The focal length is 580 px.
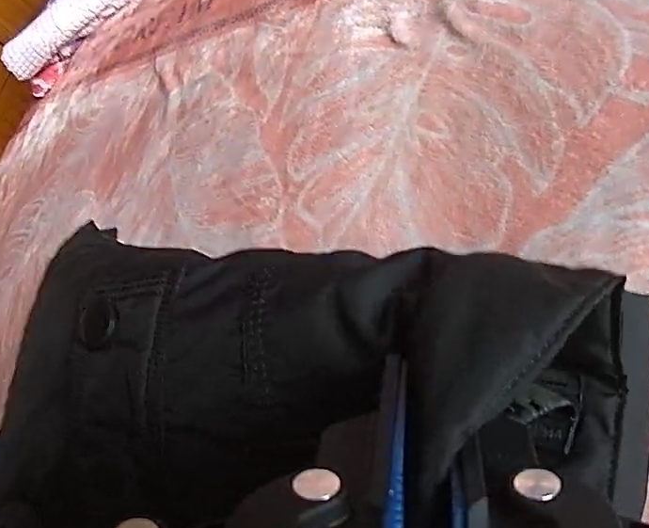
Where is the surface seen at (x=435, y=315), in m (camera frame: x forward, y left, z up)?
(0.127, -0.024, -0.012)

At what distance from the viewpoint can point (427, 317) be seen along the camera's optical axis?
128mm

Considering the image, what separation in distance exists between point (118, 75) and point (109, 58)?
0.075 m

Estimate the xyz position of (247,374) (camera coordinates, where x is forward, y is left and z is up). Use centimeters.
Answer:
(16.7, 2.3, -3.2)

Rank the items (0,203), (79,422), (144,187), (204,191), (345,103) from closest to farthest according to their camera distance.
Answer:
1. (79,422)
2. (345,103)
3. (204,191)
4. (144,187)
5. (0,203)

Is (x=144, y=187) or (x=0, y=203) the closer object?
(x=144, y=187)

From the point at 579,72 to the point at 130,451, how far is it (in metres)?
0.241

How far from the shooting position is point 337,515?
7.5 centimetres

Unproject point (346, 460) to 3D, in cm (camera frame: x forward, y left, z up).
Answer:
(8.8, -0.3, -3.1)

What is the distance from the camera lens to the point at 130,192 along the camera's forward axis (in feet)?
1.441

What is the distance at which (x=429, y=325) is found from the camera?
0.414 ft

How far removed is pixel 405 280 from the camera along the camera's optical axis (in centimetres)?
15.3

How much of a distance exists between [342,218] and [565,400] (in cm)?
17.4

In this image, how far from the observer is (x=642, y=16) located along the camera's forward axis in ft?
0.738

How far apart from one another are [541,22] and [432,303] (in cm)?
20.4

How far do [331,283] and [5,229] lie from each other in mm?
619

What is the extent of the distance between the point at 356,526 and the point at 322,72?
31.6 centimetres

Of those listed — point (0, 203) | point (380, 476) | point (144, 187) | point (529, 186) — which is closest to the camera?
point (380, 476)

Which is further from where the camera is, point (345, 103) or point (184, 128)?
point (184, 128)

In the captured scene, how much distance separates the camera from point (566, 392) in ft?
0.407

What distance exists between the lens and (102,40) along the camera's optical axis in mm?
717

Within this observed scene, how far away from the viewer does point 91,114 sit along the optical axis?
1.945 ft

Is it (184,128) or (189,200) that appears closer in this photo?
(189,200)
